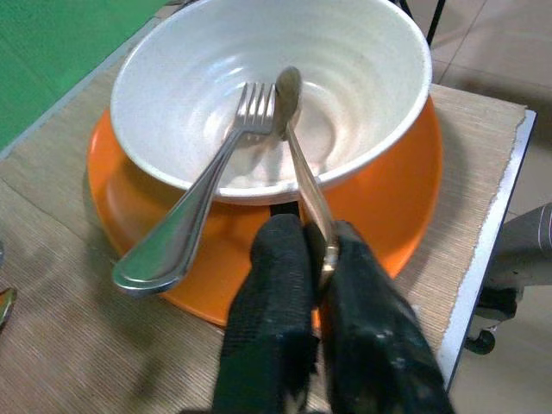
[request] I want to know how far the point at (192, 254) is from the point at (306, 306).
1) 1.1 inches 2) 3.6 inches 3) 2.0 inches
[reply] 3) 2.0 inches
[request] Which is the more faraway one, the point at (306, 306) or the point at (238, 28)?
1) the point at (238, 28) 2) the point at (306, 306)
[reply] 1) the point at (238, 28)
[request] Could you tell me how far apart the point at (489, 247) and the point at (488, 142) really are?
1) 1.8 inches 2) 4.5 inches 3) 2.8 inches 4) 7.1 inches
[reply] 3) 2.8 inches
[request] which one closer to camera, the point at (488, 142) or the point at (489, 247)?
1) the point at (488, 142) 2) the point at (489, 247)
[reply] 2) the point at (489, 247)
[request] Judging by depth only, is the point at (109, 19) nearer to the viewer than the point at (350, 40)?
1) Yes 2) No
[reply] 2) No
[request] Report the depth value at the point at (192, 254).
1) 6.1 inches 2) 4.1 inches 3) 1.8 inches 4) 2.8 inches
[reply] 2) 4.1 inches
